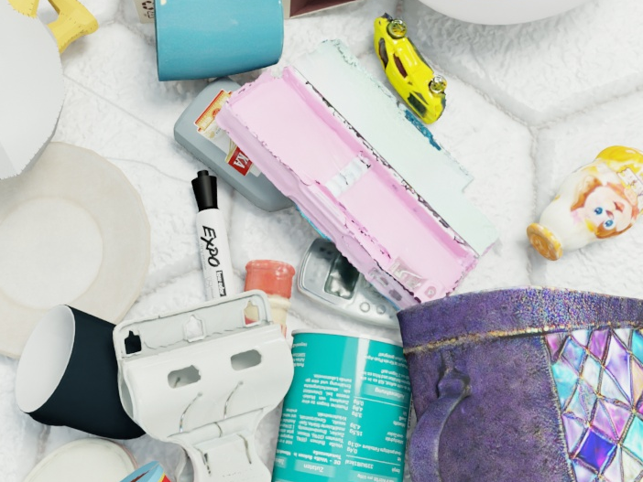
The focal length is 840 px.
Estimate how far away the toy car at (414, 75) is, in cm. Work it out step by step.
Endpoints: (374, 20), (441, 115)
Actual size ≈ 10.0 cm
Size in pixels = √((441 − 374)² + (115 − 20)²) = 116 px
Distance = focal length × actual size ÷ size in pixels = 840 × 10.0 ÷ 116 = 72.4 cm
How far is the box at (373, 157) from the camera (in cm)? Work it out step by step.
Endpoints: (264, 73), (467, 275)
Actual size ≈ 23.5 cm
Size in pixels = √((467 − 264)² + (275 − 73)²) = 286 px
Distance = focal length × actual size ÷ size in pixels = 840 × 23.5 ÷ 286 = 69.0 cm
